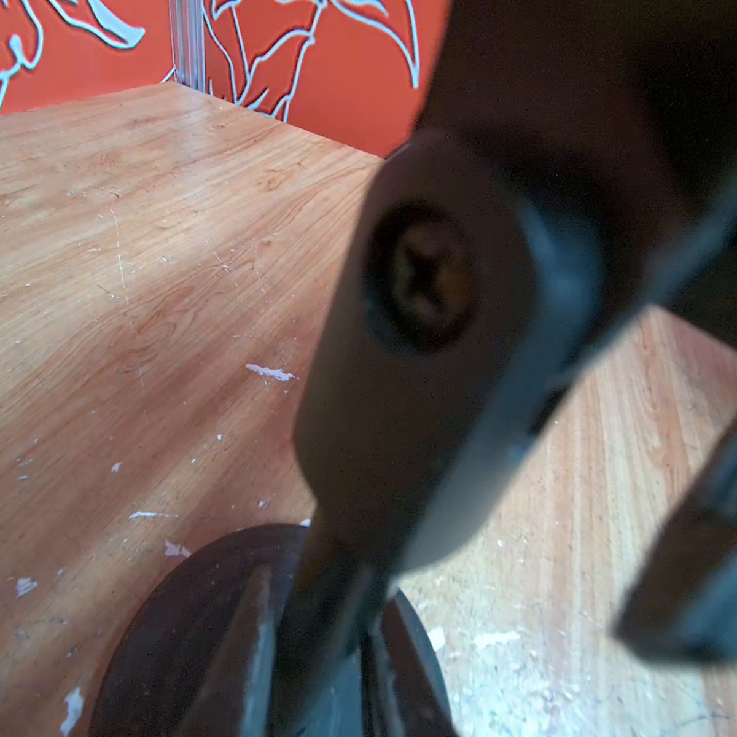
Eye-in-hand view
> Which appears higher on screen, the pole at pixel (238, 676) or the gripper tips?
The gripper tips.
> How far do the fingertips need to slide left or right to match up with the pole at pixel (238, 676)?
Left by 1.1cm.
